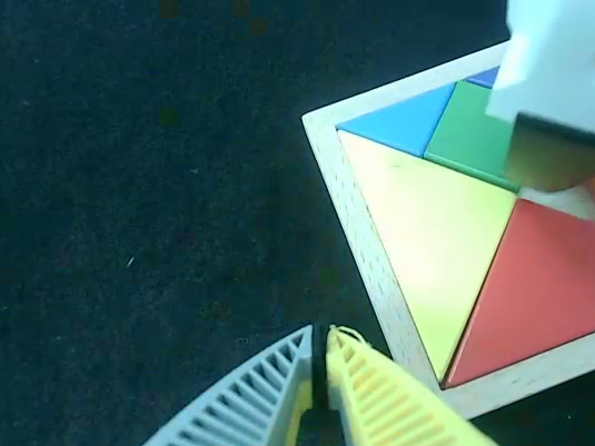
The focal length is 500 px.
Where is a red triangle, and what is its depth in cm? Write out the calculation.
Position in the image: (578, 289)
Endpoints: (531, 203), (583, 336)
Apparent size = sqrt((583 - 531)**2 + (336 - 203)**2) = 143 px
Actual size ~ 4.8 cm
Distance = focal length * actual size / apparent size = 500 * 4.8 / 143 = 16.8 cm
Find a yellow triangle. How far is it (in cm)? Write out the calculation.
Position in the image: (434, 244)
Endpoints: (388, 258), (514, 205)
Apparent size = sqrt((514 - 388)**2 + (258 - 205)**2) = 137 px
Actual size ~ 4.8 cm
Distance = focal length * actual size / apparent size = 500 * 4.8 / 137 = 17.5 cm
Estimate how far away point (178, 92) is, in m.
0.206
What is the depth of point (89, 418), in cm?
16.3
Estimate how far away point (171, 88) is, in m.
0.207
